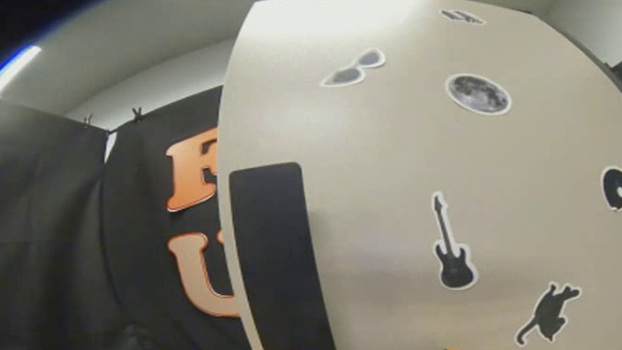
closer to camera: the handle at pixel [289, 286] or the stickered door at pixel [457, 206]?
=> the handle
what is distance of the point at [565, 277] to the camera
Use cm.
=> ~11.3 cm
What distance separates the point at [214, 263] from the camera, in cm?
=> ~76.6 cm
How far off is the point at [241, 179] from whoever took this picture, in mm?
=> ~120 mm
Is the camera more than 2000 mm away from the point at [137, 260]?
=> no
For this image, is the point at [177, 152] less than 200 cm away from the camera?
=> yes
